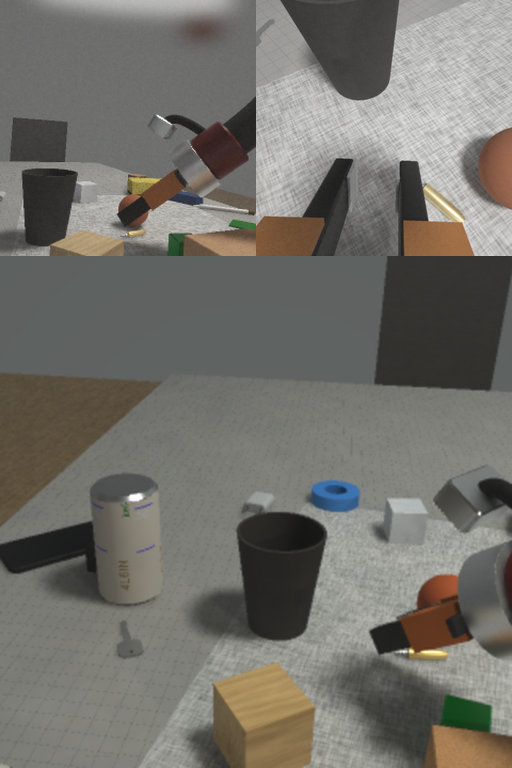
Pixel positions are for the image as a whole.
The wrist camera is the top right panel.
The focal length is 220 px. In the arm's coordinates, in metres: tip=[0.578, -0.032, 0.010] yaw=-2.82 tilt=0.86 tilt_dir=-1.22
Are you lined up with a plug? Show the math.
Plug: at (442, 204)
Where the gripper would land if it went straight down: (381, 191)
Gap right in the image ≈ 0.044 m
Gap up in the image ≈ -0.009 m
Image right, in the arm's axes = (cos(yaw), sin(yaw)) = (cos(-2.82), sin(-2.82)) = (-0.949, -0.316)
Image up, in the arm's axes = (-sin(yaw), cos(yaw)) = (0.316, -0.949)
Move = gap right × image right + gap up × image up = 0.044 × (-0.949, -0.316) + (-0.009) × (0.316, -0.949) = (-0.045, -0.005) m
Target = tip + move = (0.578, -0.032) + (-0.045, -0.005) = (0.533, -0.037) m
Distance to move = √((-0.045)² + (-0.005)²) = 0.045 m
Lined up (within 0.02 m)? 0.045 ≥ 0.02, so no
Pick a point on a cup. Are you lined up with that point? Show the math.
Cup: at (350, 41)
Where the gripper would land if it went straight down: (381, 191)
Gap right in the image ≈ -0.021 m
Gap up in the image ≈ 0.077 m
Image right, in the arm's axes = (cos(yaw), sin(yaw)) = (cos(-2.82), sin(-2.82)) = (-0.949, -0.316)
Image up, in the arm's axes = (-sin(yaw), cos(yaw)) = (0.316, -0.949)
Move = gap right × image right + gap up × image up = -0.021 × (-0.949, -0.316) + 0.077 × (0.316, -0.949) = (0.044, -0.066) m
Target = tip + move = (0.578, -0.032) + (0.044, -0.066) = (0.622, -0.098) m
Distance to move = √(0.044² + (-0.066)²) = 0.079 m
Lined up (within 0.02 m)? 0.079 ≥ 0.02, so no
